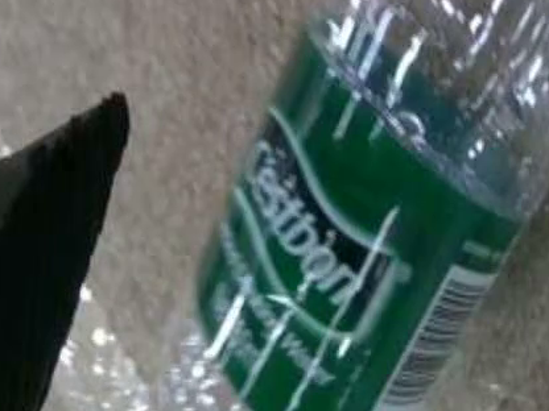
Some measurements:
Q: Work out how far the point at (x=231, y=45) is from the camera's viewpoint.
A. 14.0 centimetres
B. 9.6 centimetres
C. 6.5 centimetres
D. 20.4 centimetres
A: D. 20.4 centimetres
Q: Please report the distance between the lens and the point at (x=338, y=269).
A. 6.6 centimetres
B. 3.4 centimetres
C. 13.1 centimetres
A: C. 13.1 centimetres
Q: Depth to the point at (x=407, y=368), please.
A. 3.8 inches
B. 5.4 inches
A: B. 5.4 inches
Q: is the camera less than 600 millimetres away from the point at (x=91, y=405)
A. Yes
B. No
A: A. Yes
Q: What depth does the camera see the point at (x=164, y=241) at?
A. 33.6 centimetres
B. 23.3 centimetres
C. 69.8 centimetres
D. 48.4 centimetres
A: B. 23.3 centimetres
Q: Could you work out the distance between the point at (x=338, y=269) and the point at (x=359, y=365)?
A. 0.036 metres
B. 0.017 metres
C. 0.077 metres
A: B. 0.017 metres
